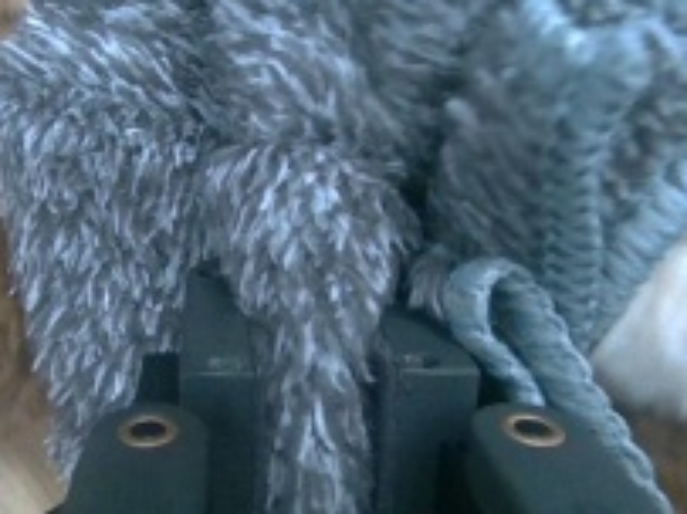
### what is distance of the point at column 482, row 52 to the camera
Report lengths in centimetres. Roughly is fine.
Close to 9 cm.

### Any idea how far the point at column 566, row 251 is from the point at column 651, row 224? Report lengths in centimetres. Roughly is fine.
1 cm or so.

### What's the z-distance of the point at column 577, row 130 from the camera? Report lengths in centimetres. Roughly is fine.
I'd estimate 9 cm.

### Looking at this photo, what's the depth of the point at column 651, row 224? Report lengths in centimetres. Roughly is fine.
9 cm from the camera.

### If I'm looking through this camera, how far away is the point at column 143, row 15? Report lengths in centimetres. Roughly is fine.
I'd estimate 10 cm.

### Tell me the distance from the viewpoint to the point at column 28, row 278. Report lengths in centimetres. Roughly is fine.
10 cm or so.

